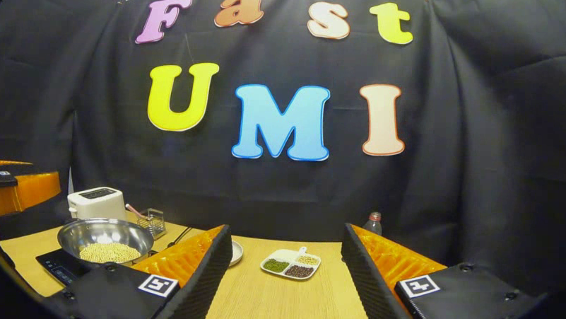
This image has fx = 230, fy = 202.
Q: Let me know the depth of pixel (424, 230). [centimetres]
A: About 78.0 cm.
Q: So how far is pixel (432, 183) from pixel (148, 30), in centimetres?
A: About 158.3 cm.
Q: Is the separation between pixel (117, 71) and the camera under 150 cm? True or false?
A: true
